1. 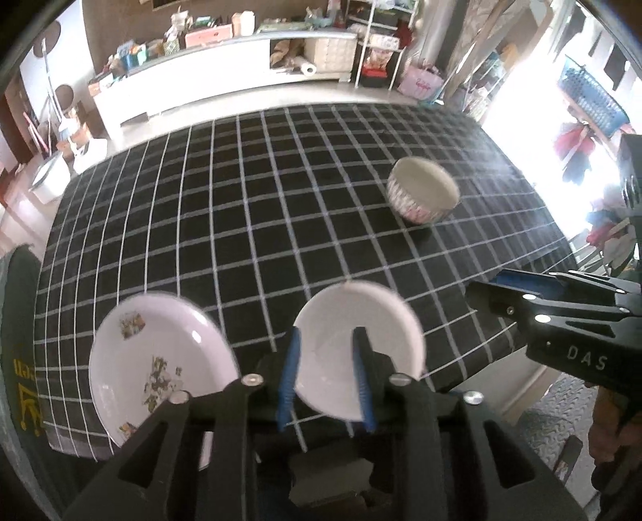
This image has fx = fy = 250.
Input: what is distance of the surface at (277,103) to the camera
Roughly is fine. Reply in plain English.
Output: 116 cm from the camera.
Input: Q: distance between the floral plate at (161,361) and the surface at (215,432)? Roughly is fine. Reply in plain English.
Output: I'd say 22 cm.
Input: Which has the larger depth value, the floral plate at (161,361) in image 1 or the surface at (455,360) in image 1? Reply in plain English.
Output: The surface at (455,360) in image 1, I'd say.
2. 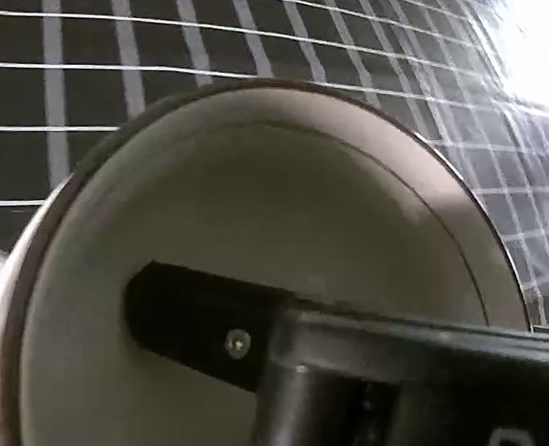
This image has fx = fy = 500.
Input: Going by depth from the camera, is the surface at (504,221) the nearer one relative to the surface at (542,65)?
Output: yes
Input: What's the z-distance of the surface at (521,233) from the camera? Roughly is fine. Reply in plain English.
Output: The camera is 39 cm from the surface at (521,233).
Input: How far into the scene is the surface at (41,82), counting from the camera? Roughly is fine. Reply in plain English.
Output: Maybe 23 cm.
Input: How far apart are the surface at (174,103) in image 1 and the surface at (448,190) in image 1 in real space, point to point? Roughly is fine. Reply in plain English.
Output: Roughly 163 cm in a straight line.
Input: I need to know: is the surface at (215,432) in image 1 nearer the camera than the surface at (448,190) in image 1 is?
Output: yes
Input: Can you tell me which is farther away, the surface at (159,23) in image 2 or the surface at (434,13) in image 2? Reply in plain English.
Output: The farther one is the surface at (434,13) in image 2.
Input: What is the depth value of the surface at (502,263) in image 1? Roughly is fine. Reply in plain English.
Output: I'd say 33 cm.
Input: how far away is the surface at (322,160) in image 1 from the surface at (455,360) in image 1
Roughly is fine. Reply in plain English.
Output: 35 cm
